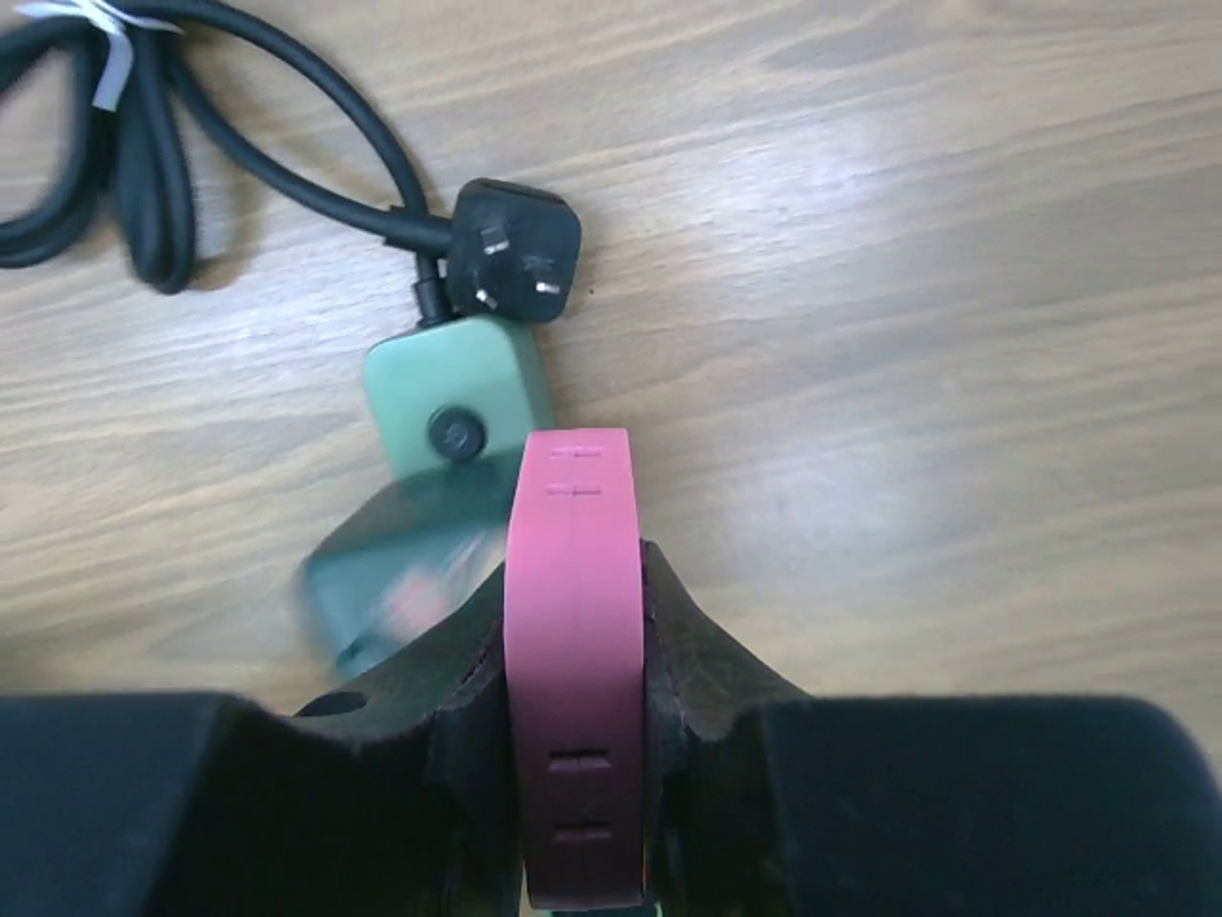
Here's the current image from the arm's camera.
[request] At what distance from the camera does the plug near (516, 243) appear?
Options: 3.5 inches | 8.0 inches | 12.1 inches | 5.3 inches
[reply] 8.0 inches
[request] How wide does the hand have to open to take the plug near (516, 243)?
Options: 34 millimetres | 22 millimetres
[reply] 34 millimetres
